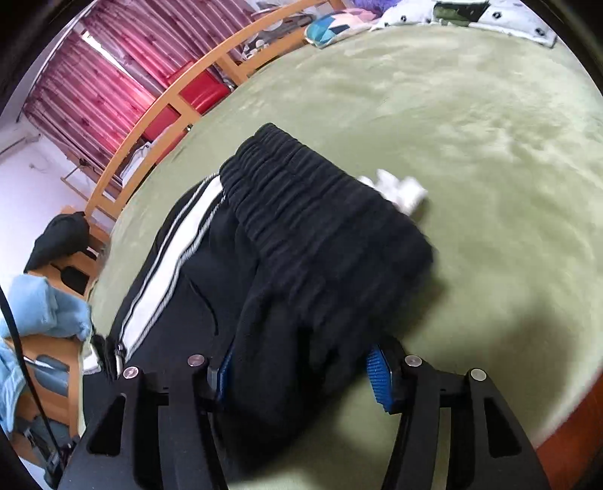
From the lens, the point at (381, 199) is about 9.6 cm away.
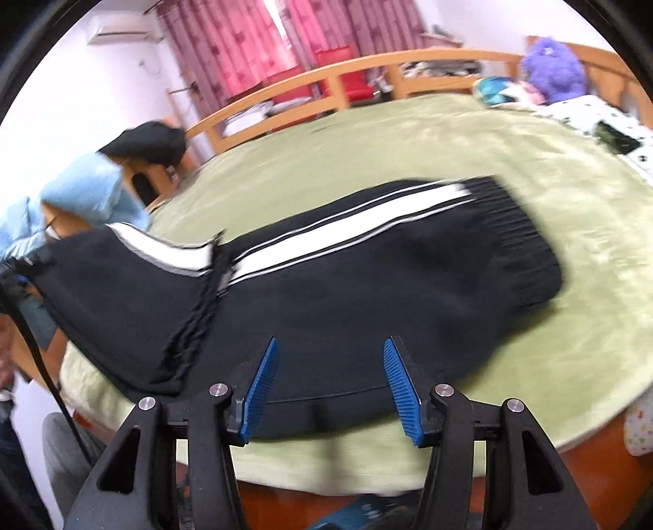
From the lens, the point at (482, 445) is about 11.6 cm away.
